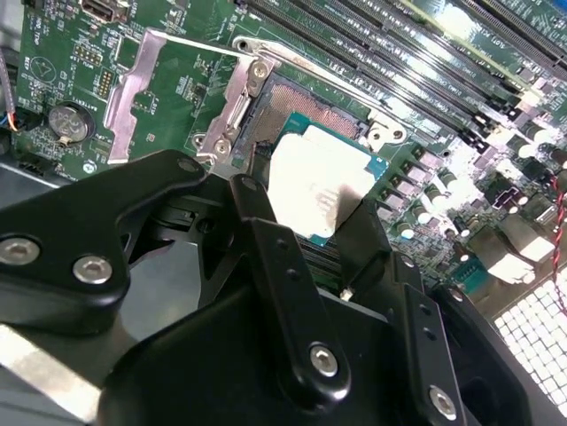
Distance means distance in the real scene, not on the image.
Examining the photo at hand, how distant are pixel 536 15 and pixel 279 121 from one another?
12.7 cm

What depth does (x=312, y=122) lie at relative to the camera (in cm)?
14.5

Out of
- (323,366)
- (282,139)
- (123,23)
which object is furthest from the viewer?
(123,23)

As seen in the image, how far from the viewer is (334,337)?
0.070 m

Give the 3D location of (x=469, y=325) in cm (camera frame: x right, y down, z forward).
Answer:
(5.7, 3.5, 10.5)

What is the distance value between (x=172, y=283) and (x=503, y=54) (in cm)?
20.7

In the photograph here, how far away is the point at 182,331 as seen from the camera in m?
0.065

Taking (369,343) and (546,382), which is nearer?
(369,343)

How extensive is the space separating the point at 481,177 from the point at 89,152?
23.0 cm

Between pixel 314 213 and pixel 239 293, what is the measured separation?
8.5cm

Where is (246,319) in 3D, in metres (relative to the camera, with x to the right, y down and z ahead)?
(-0.007, 0.023, 0.074)

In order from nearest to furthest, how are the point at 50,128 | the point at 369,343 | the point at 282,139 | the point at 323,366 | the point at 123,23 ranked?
the point at 323,366
the point at 369,343
the point at 282,139
the point at 123,23
the point at 50,128

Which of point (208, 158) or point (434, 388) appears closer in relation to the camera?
point (434, 388)

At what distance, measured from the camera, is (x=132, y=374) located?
0.178ft

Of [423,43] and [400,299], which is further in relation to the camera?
[423,43]

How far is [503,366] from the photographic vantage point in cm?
9.2

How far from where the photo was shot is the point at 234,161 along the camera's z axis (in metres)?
0.199

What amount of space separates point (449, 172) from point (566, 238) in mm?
77

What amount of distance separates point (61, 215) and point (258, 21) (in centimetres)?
13.1

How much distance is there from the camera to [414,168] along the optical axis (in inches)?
7.75

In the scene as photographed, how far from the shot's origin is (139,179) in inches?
3.63

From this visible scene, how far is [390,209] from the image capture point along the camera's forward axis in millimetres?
213

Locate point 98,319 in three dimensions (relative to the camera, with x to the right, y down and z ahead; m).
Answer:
(-0.032, 0.019, 0.061)
